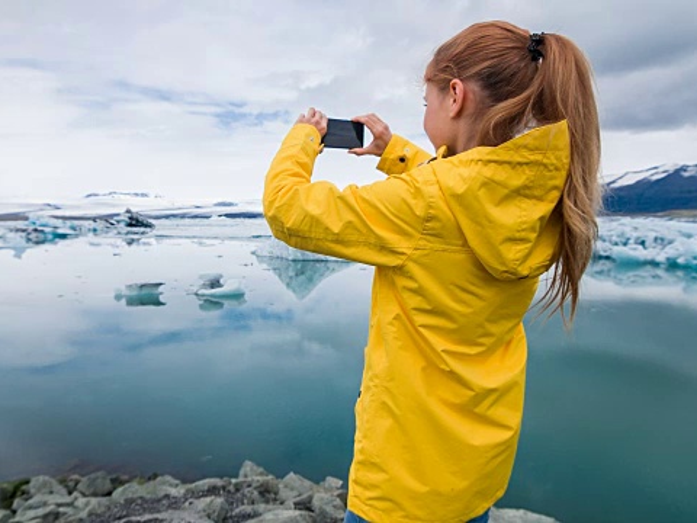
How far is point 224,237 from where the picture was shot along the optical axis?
74.0ft

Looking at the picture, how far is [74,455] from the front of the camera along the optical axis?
3.40 meters

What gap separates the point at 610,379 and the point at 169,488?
376 centimetres

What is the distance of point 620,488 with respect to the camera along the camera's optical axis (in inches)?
121

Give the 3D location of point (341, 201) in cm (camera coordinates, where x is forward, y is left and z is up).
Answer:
(82, 1, 9)

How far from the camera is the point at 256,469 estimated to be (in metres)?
3.10

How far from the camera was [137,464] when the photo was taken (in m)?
3.30

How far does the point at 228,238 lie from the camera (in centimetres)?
2166

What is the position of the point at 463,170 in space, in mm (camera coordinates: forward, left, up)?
(808, -171, 135)

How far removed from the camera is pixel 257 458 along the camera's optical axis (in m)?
3.45

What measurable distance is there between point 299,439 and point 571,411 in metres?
2.01

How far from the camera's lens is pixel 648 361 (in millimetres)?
5325

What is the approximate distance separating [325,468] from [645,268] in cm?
1208

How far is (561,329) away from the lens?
6.50 metres

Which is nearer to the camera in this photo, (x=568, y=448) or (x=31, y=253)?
(x=568, y=448)

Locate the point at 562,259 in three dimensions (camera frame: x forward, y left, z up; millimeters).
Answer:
(981, -383, 4)

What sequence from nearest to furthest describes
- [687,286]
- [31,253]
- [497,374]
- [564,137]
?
[564,137] < [497,374] < [687,286] < [31,253]

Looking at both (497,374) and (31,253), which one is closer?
(497,374)

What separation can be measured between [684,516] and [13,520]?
3.39 metres

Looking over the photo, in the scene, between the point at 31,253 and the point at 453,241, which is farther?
the point at 31,253

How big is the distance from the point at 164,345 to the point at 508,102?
5.41 meters

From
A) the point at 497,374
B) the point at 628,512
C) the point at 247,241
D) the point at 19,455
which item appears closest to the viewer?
the point at 497,374

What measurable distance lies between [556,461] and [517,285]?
114 inches
